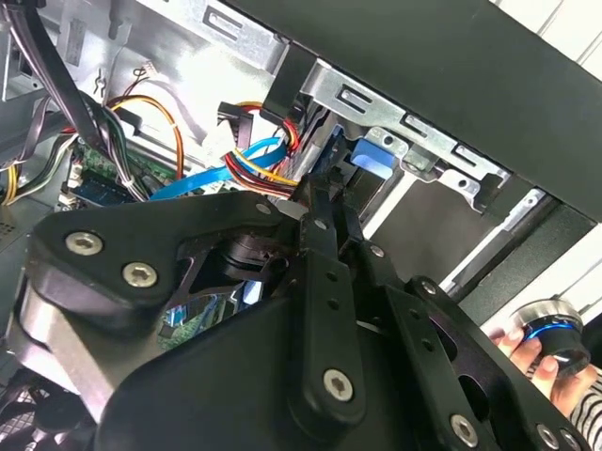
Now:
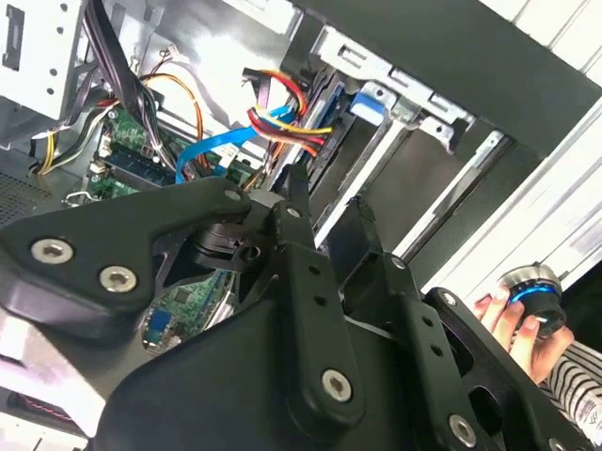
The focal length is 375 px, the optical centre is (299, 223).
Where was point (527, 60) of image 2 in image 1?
[584, 105]
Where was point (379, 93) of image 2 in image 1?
[388, 140]
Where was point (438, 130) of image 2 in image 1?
[461, 183]
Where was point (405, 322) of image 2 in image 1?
on the gripper
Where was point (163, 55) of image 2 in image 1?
[137, 74]
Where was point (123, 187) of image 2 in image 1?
hidden
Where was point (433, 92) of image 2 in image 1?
[457, 143]
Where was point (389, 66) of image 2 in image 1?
[402, 112]
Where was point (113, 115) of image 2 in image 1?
[82, 141]
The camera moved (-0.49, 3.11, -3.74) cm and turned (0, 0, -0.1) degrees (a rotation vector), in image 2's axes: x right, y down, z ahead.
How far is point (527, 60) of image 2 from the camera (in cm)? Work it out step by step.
Match in image 1: (584, 105)
Lens distortion: small
Without the rotation = (584, 105) rotated by (0, 0, 0.1) degrees = (584, 105)
Parallax in x = 584 - 527 = 57 px
Pixels from centre = 584 - 299 = 285 px
Depth = (focal length * move right - pixels from centre * move ahead) / parallax = (375 * (-0.49) - 285 * (-3.74)) / 57 = (-183.75 - (-1065.9)) / 57 = 882.15 / 57 = 15.5 cm
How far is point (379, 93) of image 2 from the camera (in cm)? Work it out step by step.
Match in image 1: (388, 140)
Lens distortion: small
Without the rotation = (388, 140) rotated by (0, 0, 0.1) degrees = (388, 140)
Parallax in y = 140 - 93 = 47 px
Pixels from centre = 140 - 223 = -83 px
Depth = (focal length * move down - pixels from centre * move ahead) / parallax = (375 * 3.11 - (-83) * (-3.74)) / 47 = (1166.25 - 310.42) / 47 = 855.83 / 47 = 18.2 cm
